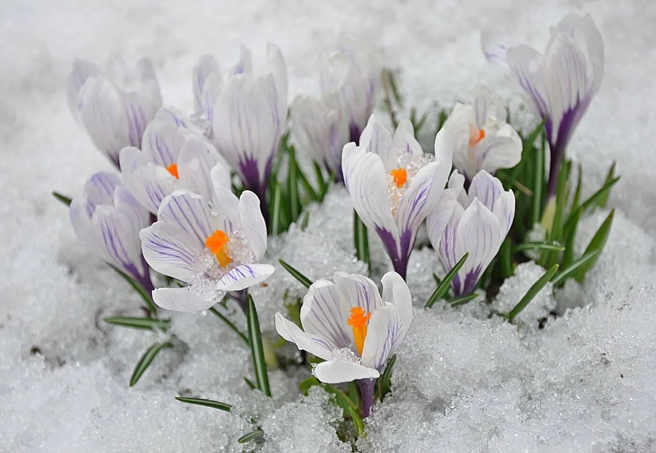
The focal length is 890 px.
> For a two-finger grasp, how wide is the narrow green leaf seen at (257, 348)? Use cm.
0.5cm.
> how far is the orange stigma seen at (359, 326) from the crocus stem seen at (366, 395) in real life
1) 1.8cm
2) 3.8cm
2
> Give your best guess for how wide the crocus flower seen at (555, 77) is.
1) 4.8cm
2) 18.2cm
3) 2.5cm
4) 9.3cm
1
> For my lab report, what is the width of the crocus stem seen at (366, 395)? Use cm.
0.5cm.
> What's the real length of the orange stigma seen at (359, 326), longest dimension? Use cm.
1.7cm.
> Out of the orange stigma seen at (359, 326) and the crocus flower seen at (555, 77), which is closer in?
1) the crocus flower
2) the orange stigma
2
